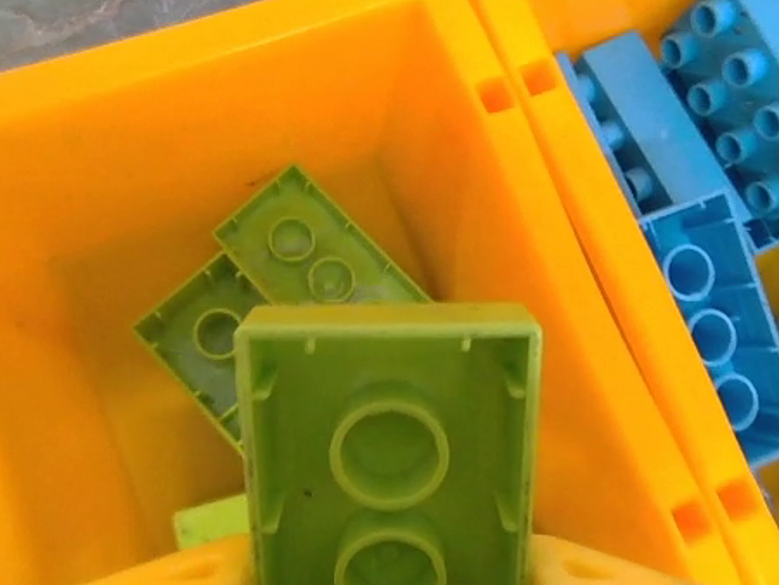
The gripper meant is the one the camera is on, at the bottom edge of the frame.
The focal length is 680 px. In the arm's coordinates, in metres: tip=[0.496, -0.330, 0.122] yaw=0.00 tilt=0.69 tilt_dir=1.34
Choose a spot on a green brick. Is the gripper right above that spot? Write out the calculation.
Green brick: pixel (390, 471)
Where the gripper would land: (389, 566)
Offset right in the image ≈ -0.003 m
Offset up in the image ≈ 0.013 m
Image right, in the arm's axes = (cos(yaw), sin(yaw)) = (cos(0.00), sin(0.00)) = (1.000, 0.000)
Image up, in the arm's axes = (-sin(yaw), cos(yaw)) = (0.000, 1.000)
Move = offset right × image right + offset up × image up = -0.003 × (1.000, 0.000) + 0.013 × (0.000, 1.000) = (-0.003, 0.013) m
Goal = tip + move = (0.496, -0.330) + (-0.003, 0.013) = (0.493, -0.317) m
Distance to move = √((-0.003)² + 0.013²) = 0.013 m
Lined up (within 0.02 m)? 0.013 < 0.02, so yes
